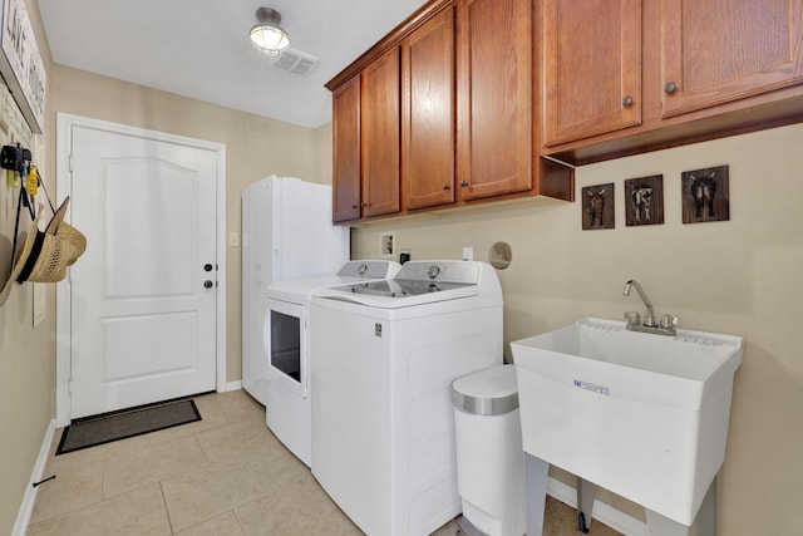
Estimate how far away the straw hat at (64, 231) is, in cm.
167.4
